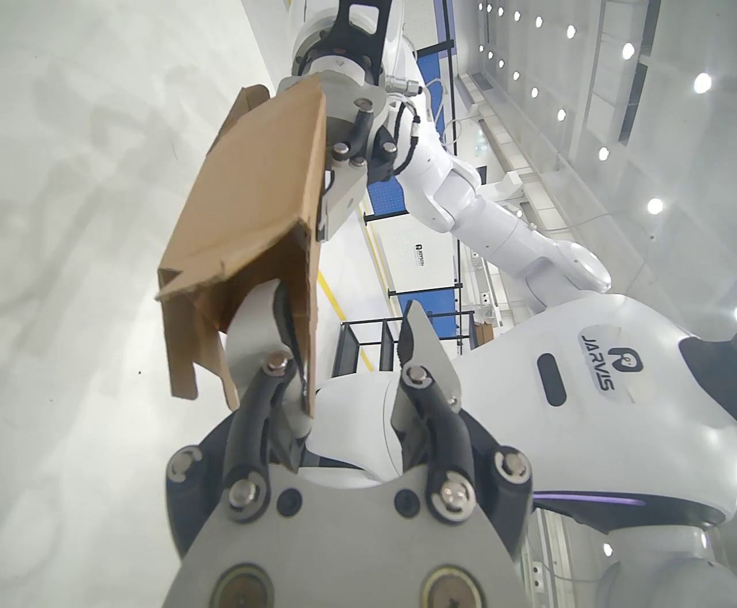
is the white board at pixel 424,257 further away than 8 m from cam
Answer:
No.
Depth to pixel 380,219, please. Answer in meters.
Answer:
3.44
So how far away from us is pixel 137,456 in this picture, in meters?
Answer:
0.24
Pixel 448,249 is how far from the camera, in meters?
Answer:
3.56
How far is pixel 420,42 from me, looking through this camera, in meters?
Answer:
2.14
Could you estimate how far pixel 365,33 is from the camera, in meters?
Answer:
0.18
